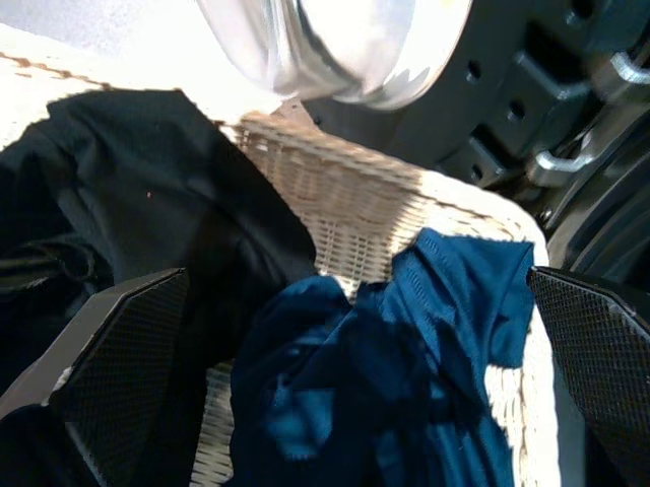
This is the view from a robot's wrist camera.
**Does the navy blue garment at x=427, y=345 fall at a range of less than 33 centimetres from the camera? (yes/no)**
Yes

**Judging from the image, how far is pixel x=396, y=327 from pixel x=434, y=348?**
2.3 centimetres

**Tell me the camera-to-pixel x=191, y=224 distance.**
21.7 centimetres

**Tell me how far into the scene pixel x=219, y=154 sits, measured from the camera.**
22.4 centimetres

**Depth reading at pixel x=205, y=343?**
22.1 centimetres

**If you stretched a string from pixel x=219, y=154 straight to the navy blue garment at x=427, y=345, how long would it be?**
15.5 centimetres

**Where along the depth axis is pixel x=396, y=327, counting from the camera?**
22.1 centimetres

